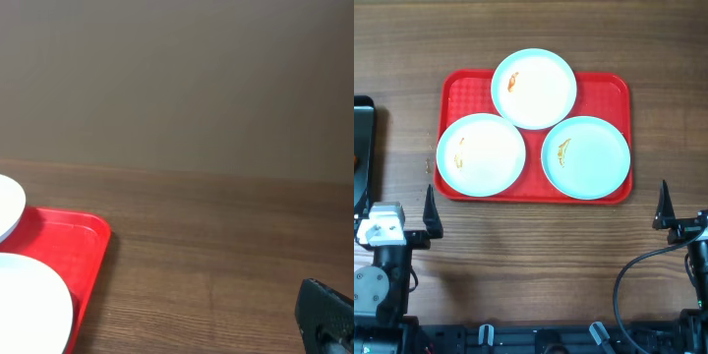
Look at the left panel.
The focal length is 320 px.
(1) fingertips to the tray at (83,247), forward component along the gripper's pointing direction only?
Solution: Roughly 25 centimeters ahead of the tips.
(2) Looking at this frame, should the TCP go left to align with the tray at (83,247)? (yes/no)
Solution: Yes
